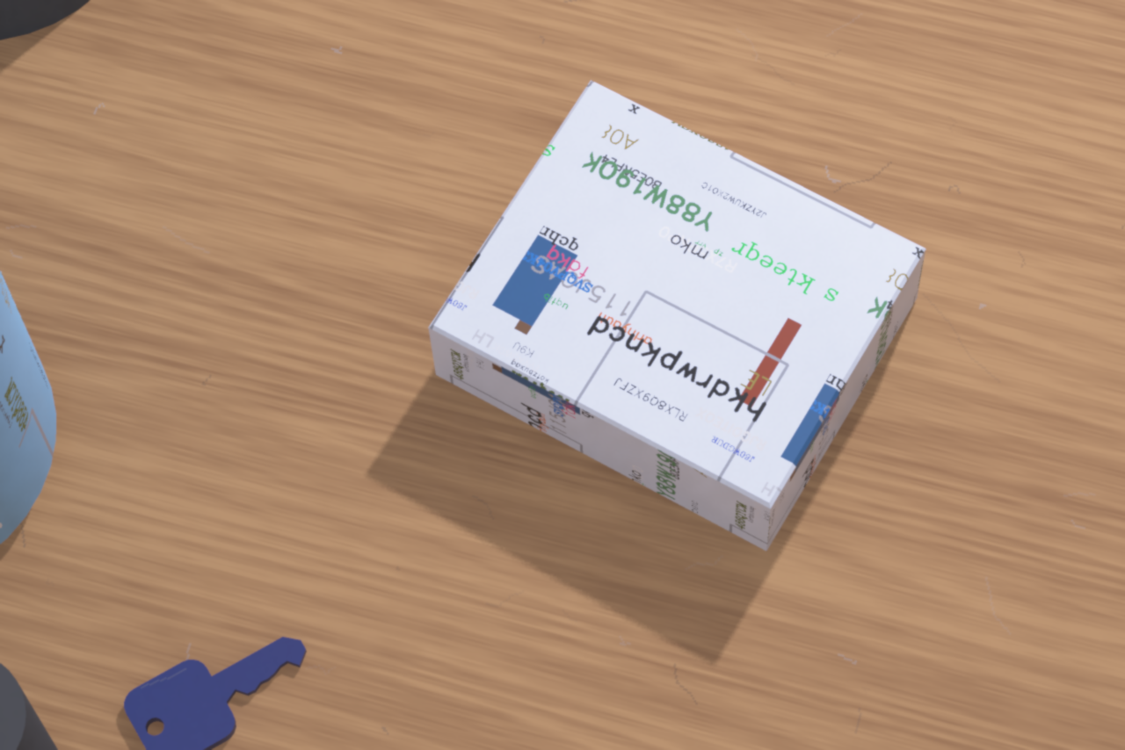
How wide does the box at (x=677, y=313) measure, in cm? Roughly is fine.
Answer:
Approx. 9 cm
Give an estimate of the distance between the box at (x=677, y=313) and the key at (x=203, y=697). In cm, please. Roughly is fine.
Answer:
Approx. 13 cm
